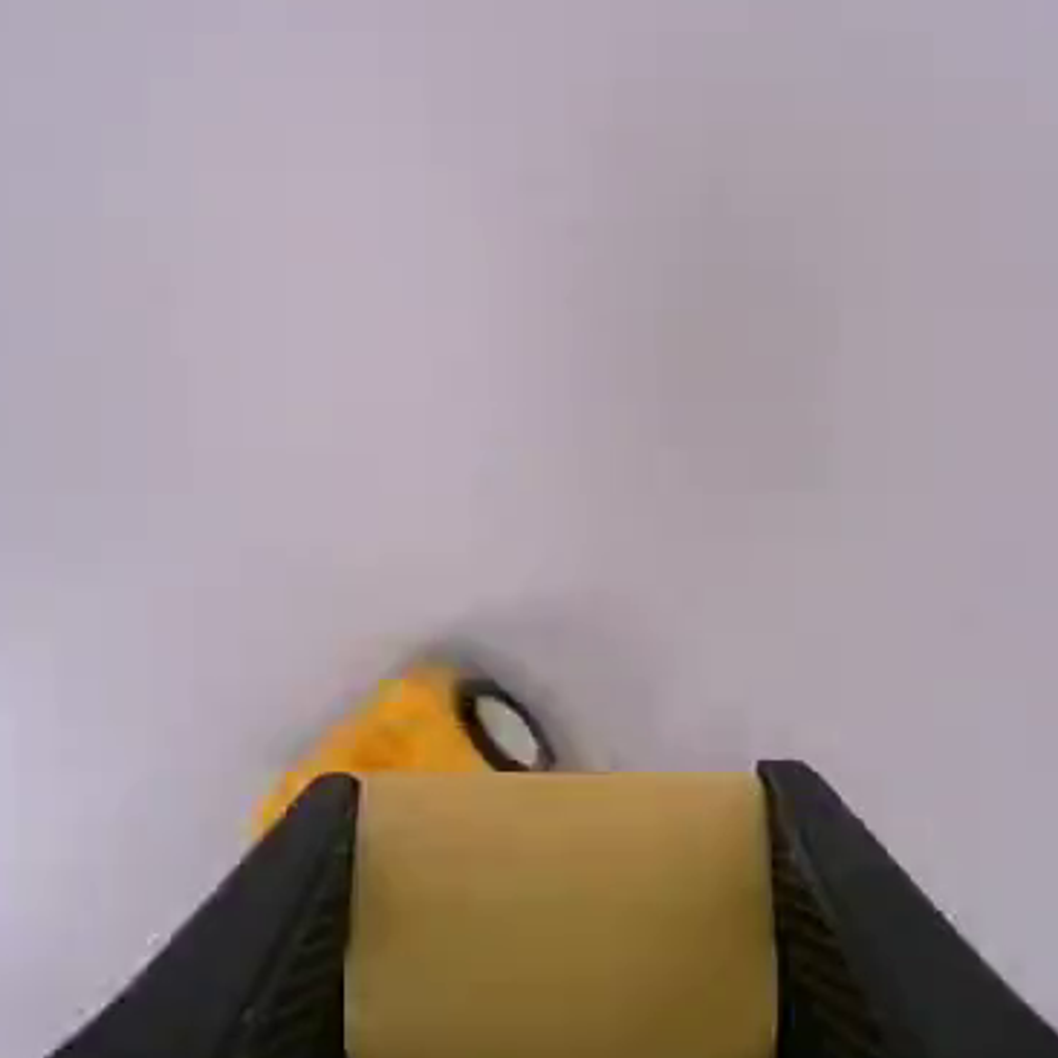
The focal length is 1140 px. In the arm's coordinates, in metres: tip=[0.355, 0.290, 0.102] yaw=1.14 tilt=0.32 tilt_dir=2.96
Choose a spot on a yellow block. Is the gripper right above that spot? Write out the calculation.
Yellow block: pixel (562, 938)
Going straight down, the gripper lands at: (575, 830)
Offset right in the picture ~ 0.000 m
Offset up in the picture ~ -0.001 m
Picture right, in the arm's axes = (cos(yaw), sin(yaw)) = (cos(1.14), sin(1.14)) = (0.418, 0.909)
Picture up, in the arm's axes = (-sin(yaw), cos(yaw)) = (-0.909, 0.418)
Move = offset right * picture right + offset up * picture up = 0.000 * (0.418, 0.909) + (-0.001) * (-0.909, 0.418) = (0.001, 0.000) m
New position = tip + move = (0.355, 0.290) + (0.001, 0.000) = (0.356, 0.290) m
Length of the move = sqrt(0.001**2 + 0.000**2) = 0.001 m
Lined up (within 0.02 m)? 0.001 < 0.02, so yes
